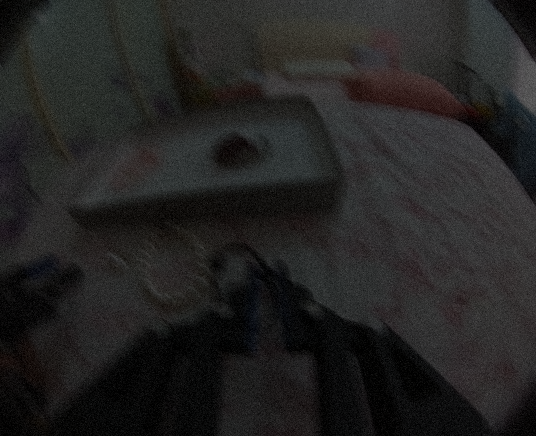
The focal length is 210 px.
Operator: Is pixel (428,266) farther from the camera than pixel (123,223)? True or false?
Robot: False
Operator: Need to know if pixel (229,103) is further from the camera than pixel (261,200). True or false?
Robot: True
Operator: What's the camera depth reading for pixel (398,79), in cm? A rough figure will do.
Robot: 78 cm
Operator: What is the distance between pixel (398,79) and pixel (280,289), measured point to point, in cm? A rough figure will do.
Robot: 128 cm
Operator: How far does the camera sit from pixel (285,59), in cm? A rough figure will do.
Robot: 157 cm
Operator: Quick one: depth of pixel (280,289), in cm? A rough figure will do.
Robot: 9 cm
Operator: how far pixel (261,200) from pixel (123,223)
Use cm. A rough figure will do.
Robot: 15 cm
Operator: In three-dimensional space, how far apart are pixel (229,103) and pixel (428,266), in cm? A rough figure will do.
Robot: 32 cm
